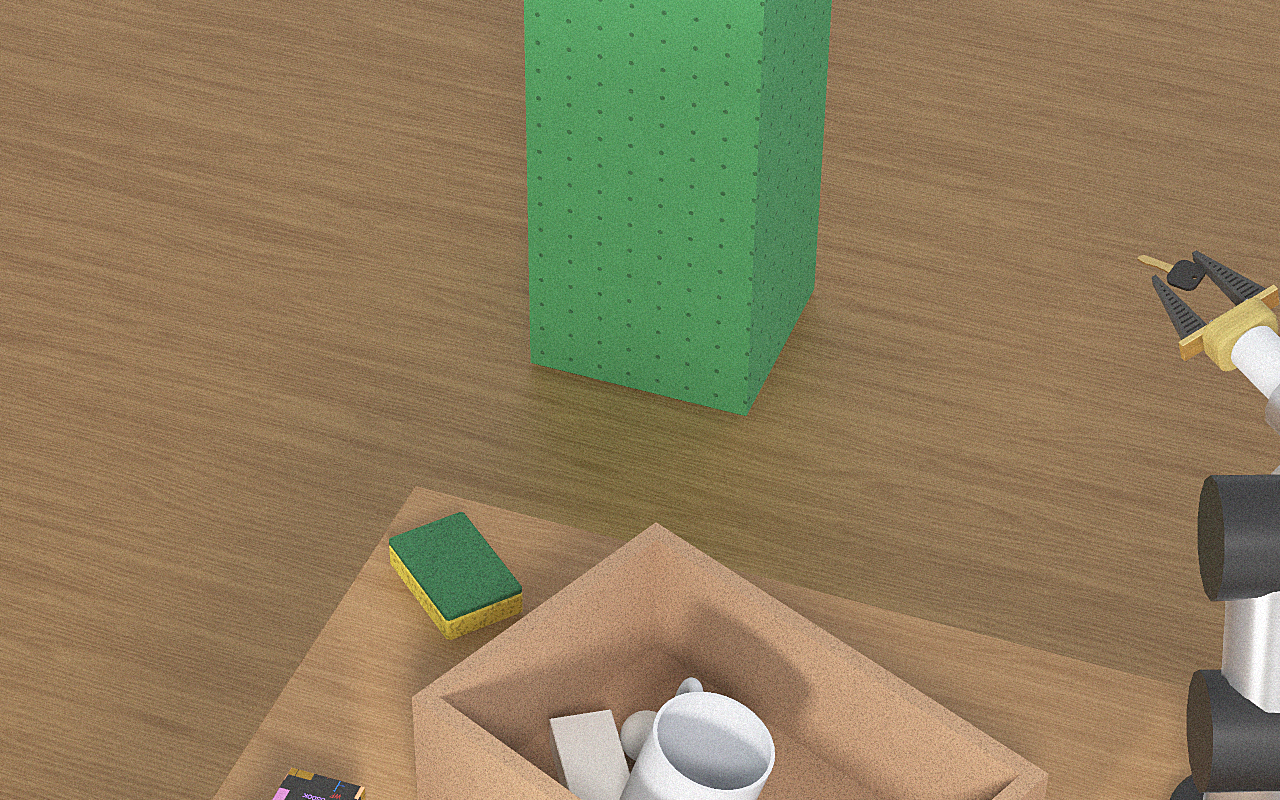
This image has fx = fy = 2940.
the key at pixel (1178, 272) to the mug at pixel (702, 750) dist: 0.58 meters
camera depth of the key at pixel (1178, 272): 2.40 meters
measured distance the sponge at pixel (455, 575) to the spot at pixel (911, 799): 0.42 meters
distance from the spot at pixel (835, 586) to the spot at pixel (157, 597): 0.79 meters
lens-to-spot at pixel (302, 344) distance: 3.77 meters
